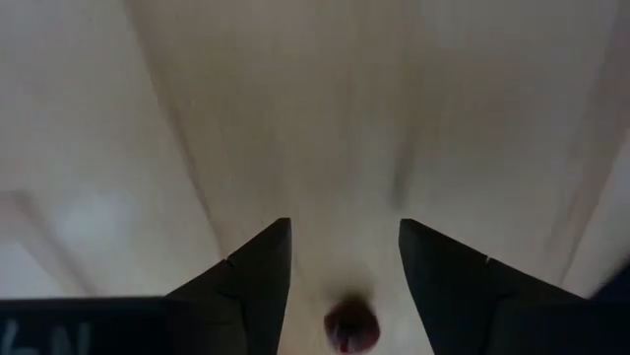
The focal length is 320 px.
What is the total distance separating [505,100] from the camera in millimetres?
93

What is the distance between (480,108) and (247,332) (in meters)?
0.09

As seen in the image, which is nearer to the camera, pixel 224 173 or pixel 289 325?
pixel 224 173

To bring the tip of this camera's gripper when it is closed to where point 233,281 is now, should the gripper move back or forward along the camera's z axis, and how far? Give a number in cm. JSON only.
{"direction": "back", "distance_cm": 4.5}

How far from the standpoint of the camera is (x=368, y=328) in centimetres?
15.0

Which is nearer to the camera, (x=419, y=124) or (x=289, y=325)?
(x=419, y=124)

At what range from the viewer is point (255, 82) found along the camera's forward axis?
96 millimetres

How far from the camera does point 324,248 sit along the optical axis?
131 millimetres

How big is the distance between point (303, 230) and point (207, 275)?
63 mm

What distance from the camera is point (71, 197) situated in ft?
0.42

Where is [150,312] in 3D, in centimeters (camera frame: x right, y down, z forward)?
(-1.8, 1.4, 3.5)

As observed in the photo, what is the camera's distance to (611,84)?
88 mm

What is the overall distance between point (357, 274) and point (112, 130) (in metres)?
0.11

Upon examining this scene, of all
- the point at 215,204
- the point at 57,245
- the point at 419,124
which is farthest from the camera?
the point at 57,245

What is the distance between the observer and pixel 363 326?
149 millimetres

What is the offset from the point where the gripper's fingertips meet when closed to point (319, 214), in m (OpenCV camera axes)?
(-0.009, -0.006, 0.012)

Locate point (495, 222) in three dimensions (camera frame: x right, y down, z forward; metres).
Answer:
(0.066, 0.015, 0.117)

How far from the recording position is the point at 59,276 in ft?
0.51

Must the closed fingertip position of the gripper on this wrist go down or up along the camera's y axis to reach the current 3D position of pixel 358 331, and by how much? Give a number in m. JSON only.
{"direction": "down", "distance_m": 0.051}

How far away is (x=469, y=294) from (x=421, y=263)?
0.02 m

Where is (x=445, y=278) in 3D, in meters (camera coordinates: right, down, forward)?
(0.031, 0.024, 0.076)

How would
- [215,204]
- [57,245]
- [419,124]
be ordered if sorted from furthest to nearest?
[57,245] → [215,204] → [419,124]

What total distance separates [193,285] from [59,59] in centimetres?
8.7

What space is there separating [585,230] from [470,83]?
0.247 ft

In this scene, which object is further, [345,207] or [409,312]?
[409,312]

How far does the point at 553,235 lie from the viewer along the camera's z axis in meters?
0.12

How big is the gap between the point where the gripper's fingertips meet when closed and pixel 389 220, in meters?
0.02
